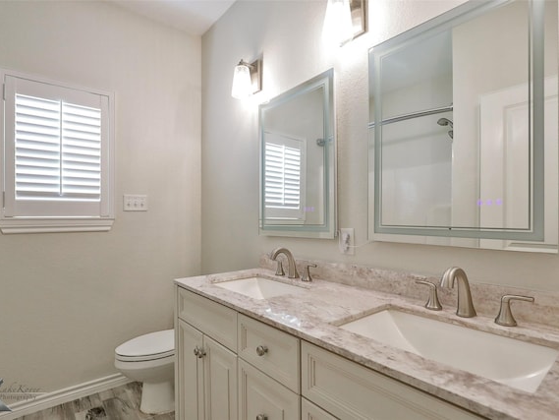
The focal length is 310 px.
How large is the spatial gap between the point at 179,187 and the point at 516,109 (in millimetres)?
2142

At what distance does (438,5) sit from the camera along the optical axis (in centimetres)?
108

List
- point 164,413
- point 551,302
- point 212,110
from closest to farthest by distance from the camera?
point 551,302 < point 164,413 < point 212,110

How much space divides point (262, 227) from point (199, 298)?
63 centimetres

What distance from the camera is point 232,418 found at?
114 centimetres

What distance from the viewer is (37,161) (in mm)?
1861

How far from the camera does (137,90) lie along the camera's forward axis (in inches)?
88.5

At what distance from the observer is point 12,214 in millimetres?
1786

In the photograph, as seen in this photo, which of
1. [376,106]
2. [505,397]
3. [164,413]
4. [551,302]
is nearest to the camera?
[505,397]

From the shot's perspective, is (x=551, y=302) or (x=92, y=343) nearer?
(x=551, y=302)

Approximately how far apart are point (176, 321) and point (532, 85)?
5.49 ft

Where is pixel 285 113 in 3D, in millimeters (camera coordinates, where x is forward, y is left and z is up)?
(1740, -33, 537)

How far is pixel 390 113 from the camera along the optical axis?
1.22m

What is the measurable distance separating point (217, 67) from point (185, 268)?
61.5 inches

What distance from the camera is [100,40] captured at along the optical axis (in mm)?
2111

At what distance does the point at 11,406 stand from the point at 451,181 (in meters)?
2.54

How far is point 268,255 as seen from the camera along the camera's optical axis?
1835 millimetres

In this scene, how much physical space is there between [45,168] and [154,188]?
66 cm

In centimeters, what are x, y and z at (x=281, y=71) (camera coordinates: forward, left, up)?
(176, -1, 78)

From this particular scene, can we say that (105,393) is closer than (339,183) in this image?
No

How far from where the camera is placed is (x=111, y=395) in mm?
2025

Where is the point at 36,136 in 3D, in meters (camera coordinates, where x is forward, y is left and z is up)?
(1.86, 1.45, 0.44)

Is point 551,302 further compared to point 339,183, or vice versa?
point 339,183
